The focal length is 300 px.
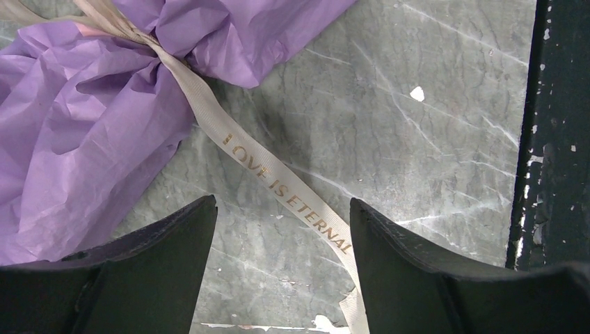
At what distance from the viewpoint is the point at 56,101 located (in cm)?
14.0

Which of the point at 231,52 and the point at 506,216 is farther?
the point at 506,216

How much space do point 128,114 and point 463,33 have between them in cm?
20.8

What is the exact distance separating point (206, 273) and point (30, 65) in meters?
0.164

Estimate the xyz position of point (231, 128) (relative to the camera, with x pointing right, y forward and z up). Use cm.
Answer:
(-3.9, 18.5, 2.5)

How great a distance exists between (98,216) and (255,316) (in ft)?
0.430

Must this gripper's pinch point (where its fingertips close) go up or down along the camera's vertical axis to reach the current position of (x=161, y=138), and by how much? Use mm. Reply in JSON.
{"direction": "up", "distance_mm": 33}

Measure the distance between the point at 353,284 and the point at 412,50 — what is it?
0.167 m

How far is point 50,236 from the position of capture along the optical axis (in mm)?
132

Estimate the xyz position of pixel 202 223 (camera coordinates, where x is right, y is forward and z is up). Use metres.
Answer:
(-0.039, 0.129, -0.024)

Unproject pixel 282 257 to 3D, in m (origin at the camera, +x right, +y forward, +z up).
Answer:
(-0.008, 0.214, -0.063)

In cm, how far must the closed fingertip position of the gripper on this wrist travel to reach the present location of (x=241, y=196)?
6.8

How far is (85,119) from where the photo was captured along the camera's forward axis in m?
0.142

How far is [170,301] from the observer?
0.097 m

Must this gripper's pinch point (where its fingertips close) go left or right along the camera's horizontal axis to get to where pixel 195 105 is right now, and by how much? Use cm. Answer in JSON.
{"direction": "left", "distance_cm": 4.8}

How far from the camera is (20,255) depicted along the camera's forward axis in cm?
13.3

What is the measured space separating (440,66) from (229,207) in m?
0.172

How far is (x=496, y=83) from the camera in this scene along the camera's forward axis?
20.0 cm

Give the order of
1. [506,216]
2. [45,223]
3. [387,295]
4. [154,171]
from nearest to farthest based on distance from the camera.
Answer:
[387,295] → [45,223] → [154,171] → [506,216]

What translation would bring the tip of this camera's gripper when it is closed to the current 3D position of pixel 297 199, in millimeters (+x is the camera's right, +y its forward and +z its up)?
(8, 60, -4)

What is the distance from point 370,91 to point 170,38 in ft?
0.411

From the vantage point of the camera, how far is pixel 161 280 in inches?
3.55

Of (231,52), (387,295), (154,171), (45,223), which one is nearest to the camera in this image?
(387,295)

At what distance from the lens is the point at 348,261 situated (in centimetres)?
21.4

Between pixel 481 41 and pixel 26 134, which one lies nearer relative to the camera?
pixel 26 134

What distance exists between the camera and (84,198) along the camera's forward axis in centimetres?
13.4

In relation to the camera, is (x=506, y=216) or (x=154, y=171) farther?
(x=506, y=216)
